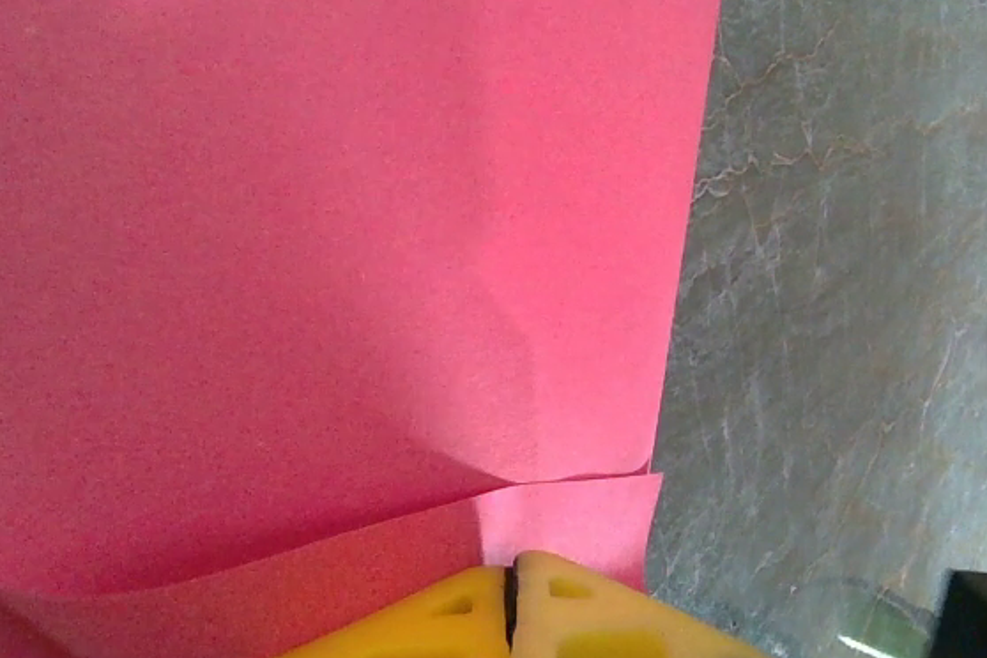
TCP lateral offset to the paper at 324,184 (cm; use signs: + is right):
-2.0
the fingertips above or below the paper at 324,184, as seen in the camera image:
below
